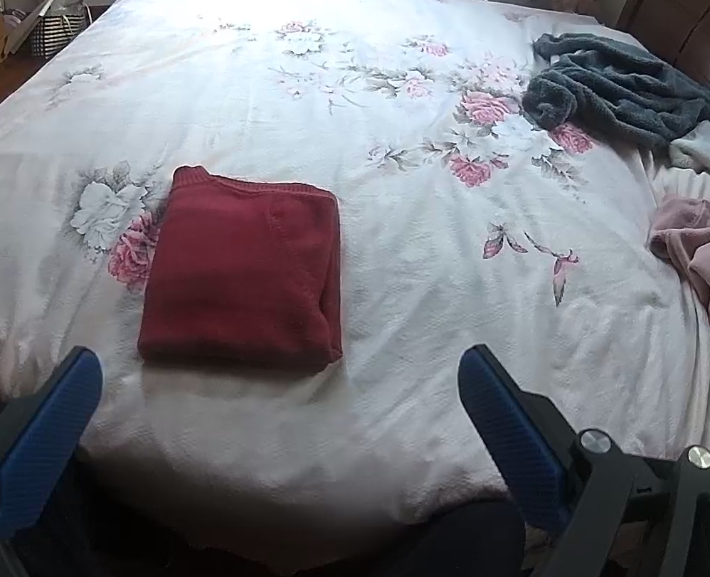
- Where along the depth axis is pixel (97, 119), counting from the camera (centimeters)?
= 68.4
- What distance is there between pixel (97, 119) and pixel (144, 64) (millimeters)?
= 255
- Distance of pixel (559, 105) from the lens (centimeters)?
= 84.4
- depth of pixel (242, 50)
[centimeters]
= 93.5
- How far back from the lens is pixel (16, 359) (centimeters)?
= 41.1
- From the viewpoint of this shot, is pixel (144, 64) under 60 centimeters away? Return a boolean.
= False
